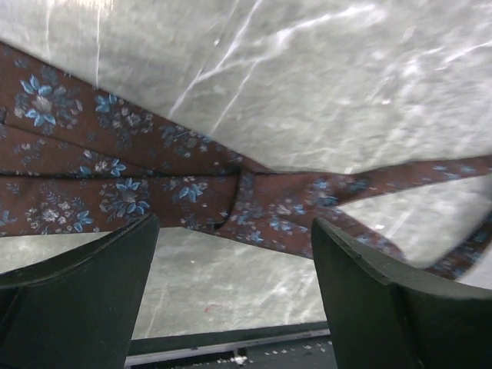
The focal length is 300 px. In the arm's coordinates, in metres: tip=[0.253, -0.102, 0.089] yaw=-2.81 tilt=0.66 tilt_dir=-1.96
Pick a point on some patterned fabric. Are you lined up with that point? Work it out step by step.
Patterned fabric: pixel (91, 161)
Where the gripper would land if lowered straight down: (191, 177)
Gap right in the picture ≈ -0.059 m
Gap up in the picture ≈ 0.016 m
Picture right, in the arm's axes = (cos(yaw), sin(yaw)) = (cos(-2.81), sin(-2.81)) = (-0.946, -0.326)
Picture up, in the arm's axes = (-sin(yaw), cos(yaw)) = (0.326, -0.946)
Move = gap right × picture right + gap up × picture up = -0.059 × (-0.946, -0.326) + 0.016 × (0.326, -0.946) = (0.061, 0.004) m
New position = tip + move = (0.253, -0.102) + (0.061, 0.004) = (0.314, -0.098) m
Length of the move = √(0.061² + 0.004²) = 0.061 m
Lined up (within 0.02 m)? 0.061 ≥ 0.02, so no
